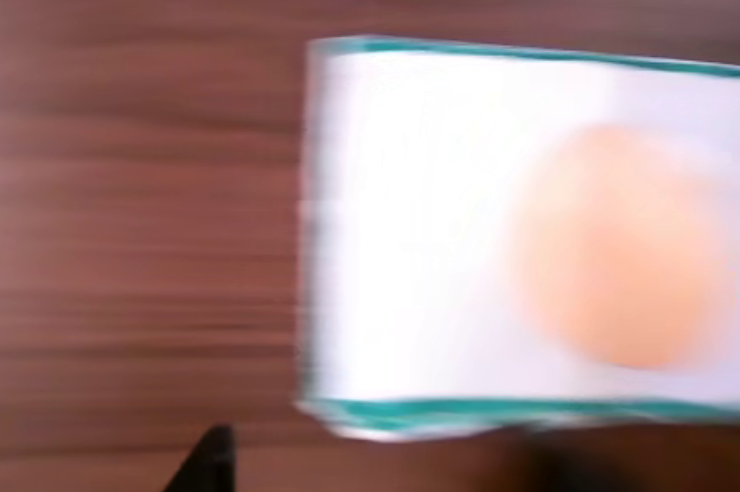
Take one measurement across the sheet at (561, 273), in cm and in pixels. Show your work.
True size ≈ 13.8 cm
Endpoints: (550, 427), (577, 52)
Apparent size = √((577 − 550)² + (427 − 52)²) = 376 px
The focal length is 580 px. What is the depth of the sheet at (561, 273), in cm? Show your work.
Distance from the camera = focal length × true size ÷ apparent size = 580 × 13.8 ÷ 376 = 21.3 cm
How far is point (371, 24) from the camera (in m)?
0.206
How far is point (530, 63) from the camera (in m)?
0.215
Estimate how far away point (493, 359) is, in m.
0.210
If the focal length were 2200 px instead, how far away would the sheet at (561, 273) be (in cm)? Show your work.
Distance from the camera = focal length × true size ÷ apparent size = 2200 × 13.8 ÷ 376 = 80.7 cm
